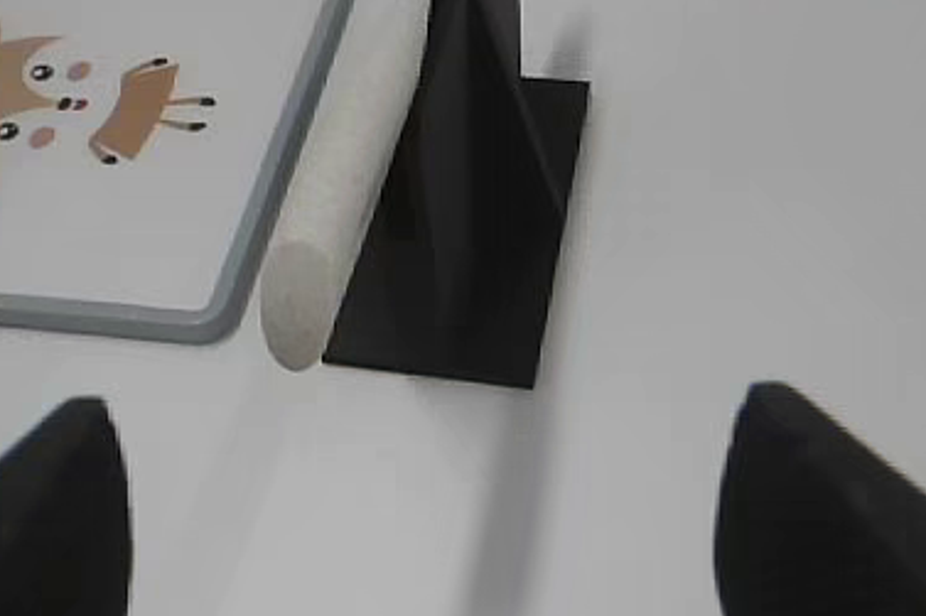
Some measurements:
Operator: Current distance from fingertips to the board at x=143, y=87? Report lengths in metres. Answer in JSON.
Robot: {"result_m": 0.447}
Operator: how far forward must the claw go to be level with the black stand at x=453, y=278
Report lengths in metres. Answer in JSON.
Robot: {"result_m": 0.268}
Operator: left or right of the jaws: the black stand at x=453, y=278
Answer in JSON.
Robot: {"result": "right"}
